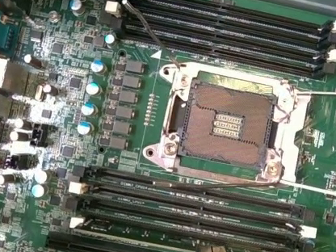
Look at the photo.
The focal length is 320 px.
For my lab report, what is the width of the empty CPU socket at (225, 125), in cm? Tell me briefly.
The breadth of the empty CPU socket at (225, 125) is about 5.9 cm.
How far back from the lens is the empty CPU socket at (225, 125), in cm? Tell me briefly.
The empty CPU socket at (225, 125) sits 21.8 cm from the camera.
